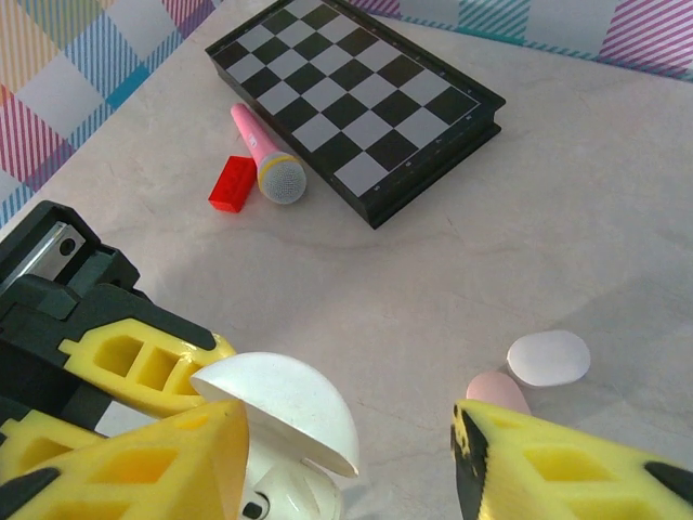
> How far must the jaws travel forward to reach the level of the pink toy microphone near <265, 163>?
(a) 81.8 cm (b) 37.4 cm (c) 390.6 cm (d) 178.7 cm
(b)
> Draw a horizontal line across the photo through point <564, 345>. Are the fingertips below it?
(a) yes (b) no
(a)
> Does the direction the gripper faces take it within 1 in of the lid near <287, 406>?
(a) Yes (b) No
(a)
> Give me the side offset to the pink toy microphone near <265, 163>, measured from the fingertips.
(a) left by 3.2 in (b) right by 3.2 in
(a)
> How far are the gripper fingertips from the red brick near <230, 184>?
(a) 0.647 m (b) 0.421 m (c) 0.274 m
(b)
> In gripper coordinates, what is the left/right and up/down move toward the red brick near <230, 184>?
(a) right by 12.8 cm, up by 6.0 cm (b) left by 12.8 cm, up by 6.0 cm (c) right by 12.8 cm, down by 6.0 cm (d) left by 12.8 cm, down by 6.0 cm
(d)
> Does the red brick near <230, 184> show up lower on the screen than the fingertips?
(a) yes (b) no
(b)
